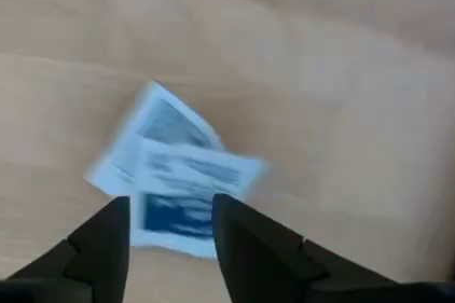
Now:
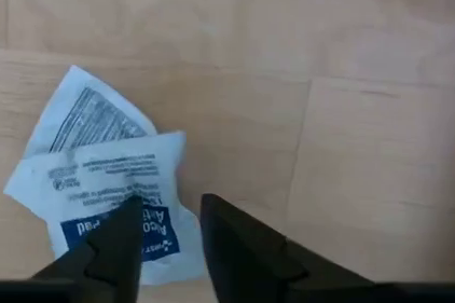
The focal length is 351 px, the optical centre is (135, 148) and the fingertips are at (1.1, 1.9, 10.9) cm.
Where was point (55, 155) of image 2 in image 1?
[134, 150]
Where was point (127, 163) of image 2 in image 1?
[189, 160]
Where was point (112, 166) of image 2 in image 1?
[176, 162]
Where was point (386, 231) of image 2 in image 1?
[394, 218]
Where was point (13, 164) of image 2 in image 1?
[99, 154]
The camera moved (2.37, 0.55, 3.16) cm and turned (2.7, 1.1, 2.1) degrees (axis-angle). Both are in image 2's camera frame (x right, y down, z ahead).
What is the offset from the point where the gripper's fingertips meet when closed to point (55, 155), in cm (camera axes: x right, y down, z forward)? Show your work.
Match in image 1: (134, 150)
Lens distortion: small
Without the rotation = (134, 150) rotated by (-2.7, -1.1, -2.1) degrees = (128, 167)
Disparity in x = 128 - 55 = 73 px
Pixels from centre = 128 - 135 = -7 px
Depth = (focal length * move right - pixels from centre * move ahead) / disparity = (351 * 2.37 - (-7) * 3.16) / 73 = (831.87 - (-22.12)) / 73 = 853.99 / 73 = 11.7 cm
Right of the camera = (x - centre x) * depth / focal length = (55 - 135) * 11.7 / 351 = -2.7 cm
Down from the camera = (y - centre y) * depth / focal length = (155 - 148) * 11.7 / 351 = 0.2 cm
Offset = (right, down, depth) - fingertips = (-2.7, 0.2, 11.7) - (1.1, 1.9, 10.9) = (-3.8, -1.7, 0.8) cm
Is that point where the fingertips would close? maybe
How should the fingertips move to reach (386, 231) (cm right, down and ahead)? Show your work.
Match in image 1: (394, 218)
Lens distortion: small
Without the rotation = (394, 218) rotated by (-2.7, -1.1, -2.1) degrees = (389, 225)
Disparity in y = 225 - 231 = -6 px, too small to triangulate
Estimated depth ~ 11.3 cm
Right of the camera = (x - centre x) * depth / focal length = (386 - 135) * 11.3 / 351 = 8.1 cm
Down from the camera = (y - centre y) * depth / focal length = (231 - 148) * 11.3 / 351 = 2.7 cm
Offset = (right, down, depth) - fingertips = (8.1, 2.7, 11.3) - (1.1, 1.9, 10.9) = (7.0, 0.8, 0.4) cm
Is that point where the fingertips would close? no
